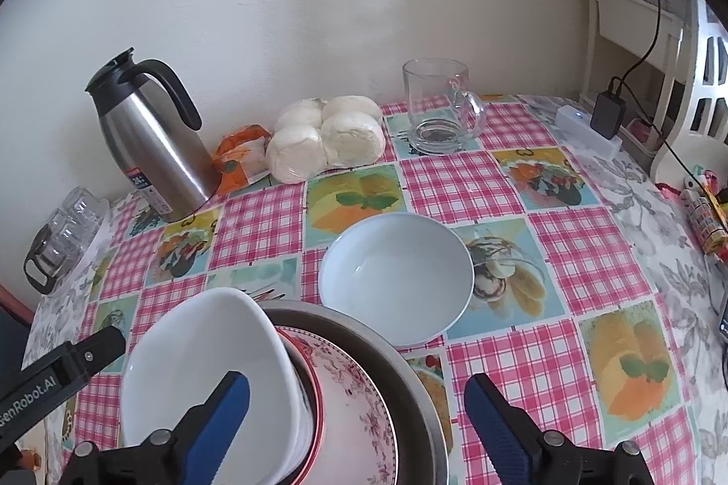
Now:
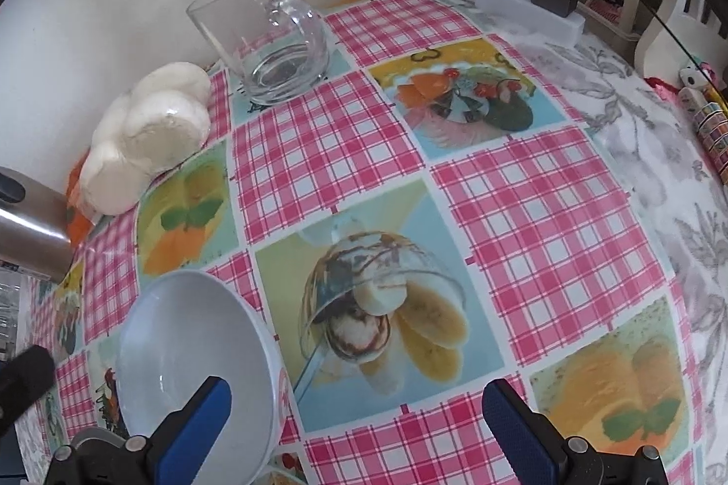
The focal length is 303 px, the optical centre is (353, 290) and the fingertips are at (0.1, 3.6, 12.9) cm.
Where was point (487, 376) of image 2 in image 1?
[556, 317]
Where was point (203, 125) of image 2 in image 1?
[382, 149]
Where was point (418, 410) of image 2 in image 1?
[520, 329]
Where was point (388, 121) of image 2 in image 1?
[505, 185]
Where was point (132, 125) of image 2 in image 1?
[345, 124]
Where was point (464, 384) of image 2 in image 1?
[544, 319]
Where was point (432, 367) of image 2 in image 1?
[528, 308]
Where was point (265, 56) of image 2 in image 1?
[425, 120]
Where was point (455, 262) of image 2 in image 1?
[539, 260]
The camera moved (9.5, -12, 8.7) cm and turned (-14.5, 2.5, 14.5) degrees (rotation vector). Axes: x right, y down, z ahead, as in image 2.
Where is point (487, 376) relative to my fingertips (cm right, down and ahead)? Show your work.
Same point in image 1: (556, 317)
Lens distortion: too large to triangulate
Depth ≈ 13.8 cm
Right of the camera ≈ 6.7 cm
Down from the camera ≈ 4.4 cm
From the fingertips = (right, down, depth) - fingertips = (6.7, 4.4, 13.8) - (0.1, 3.6, 12.9) = (6.6, 0.8, 0.9) cm
Would the fingertips close on that exact spot? no
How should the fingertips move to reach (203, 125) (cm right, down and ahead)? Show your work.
Same point in image 1: (382, 149)
Lens distortion: too large to triangulate
Depth ≈ 20.7 cm
Right of the camera ≈ -12.8 cm
Down from the camera ≈ -14.0 cm
From the fingertips = (right, down, depth) - fingertips = (-12.8, -14.0, 20.7) - (0.1, 3.6, 12.9) = (-12.9, -17.6, 7.8) cm
Would the fingertips close on that exact spot? no
